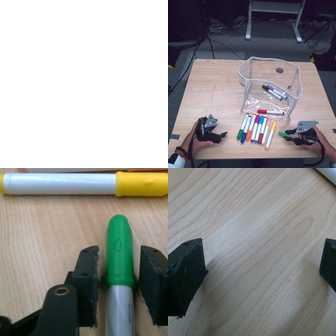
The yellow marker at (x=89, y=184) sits 131mm from the camera.
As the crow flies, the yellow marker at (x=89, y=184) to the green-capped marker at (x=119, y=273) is 77mm.
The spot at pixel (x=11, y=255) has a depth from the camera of 124mm.
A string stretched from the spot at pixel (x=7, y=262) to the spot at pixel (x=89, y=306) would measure 73mm.
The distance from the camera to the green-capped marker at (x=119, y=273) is 84mm.
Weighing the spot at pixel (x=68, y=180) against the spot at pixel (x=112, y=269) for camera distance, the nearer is the spot at pixel (x=112, y=269).
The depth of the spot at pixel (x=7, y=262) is 122mm.
